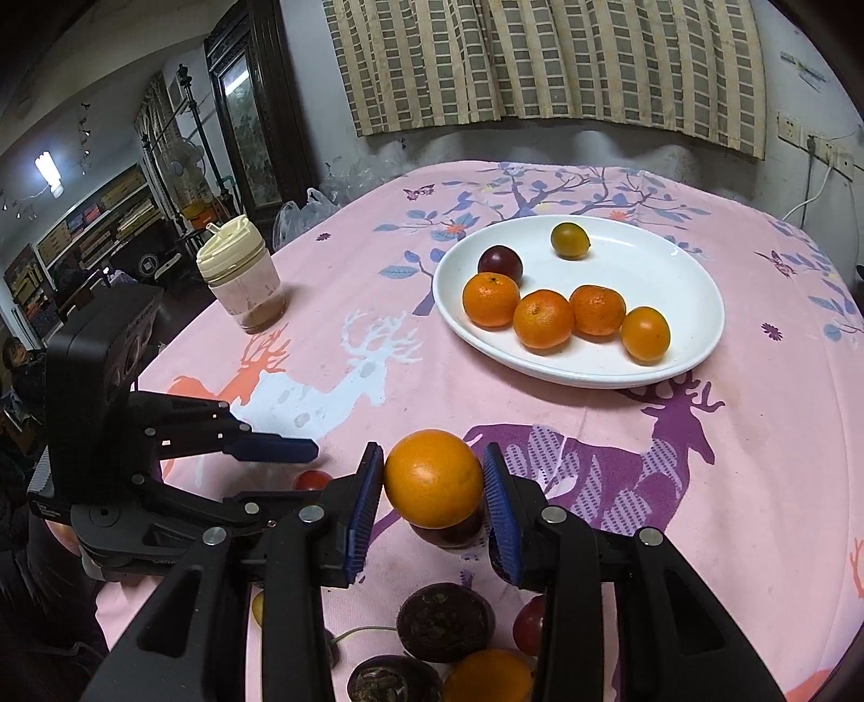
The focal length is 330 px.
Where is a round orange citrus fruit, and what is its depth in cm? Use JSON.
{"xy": [544, 315], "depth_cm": 21.3}
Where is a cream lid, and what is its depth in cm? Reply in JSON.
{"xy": [235, 242], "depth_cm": 28.3}
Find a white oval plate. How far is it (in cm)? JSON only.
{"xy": [628, 259], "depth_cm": 29.0}
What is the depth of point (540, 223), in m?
0.342
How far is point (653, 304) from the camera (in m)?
0.246
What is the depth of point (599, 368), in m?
0.212
